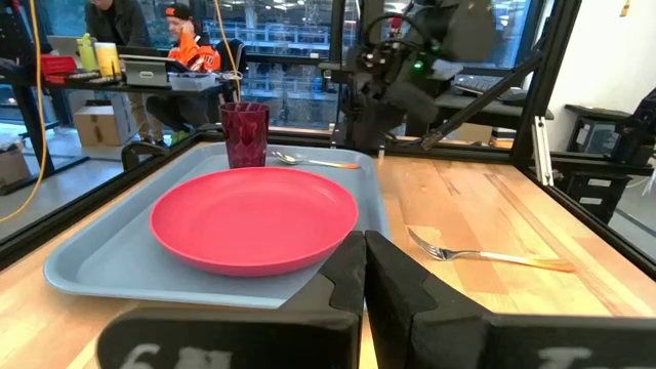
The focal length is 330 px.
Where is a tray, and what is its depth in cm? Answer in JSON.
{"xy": [113, 262], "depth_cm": 36.3}
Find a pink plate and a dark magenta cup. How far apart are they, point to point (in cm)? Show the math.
Pink plate: pixel (249, 221), depth ≈ 46.0 cm
Dark magenta cup: pixel (244, 116), depth ≈ 57.8 cm
Difference across the image ≈ 17.6 cm
Depth difference = 57.8 - 46.0 = 11.8 cm
Straight-line distance = √(difference across the image² + depth difference²) = √(17.6² + 11.8²) = 21.2 cm
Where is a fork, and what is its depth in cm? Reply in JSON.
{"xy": [445, 255], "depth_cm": 41.9}
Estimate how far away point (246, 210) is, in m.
0.486
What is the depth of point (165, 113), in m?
2.294
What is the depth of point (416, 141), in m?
0.792
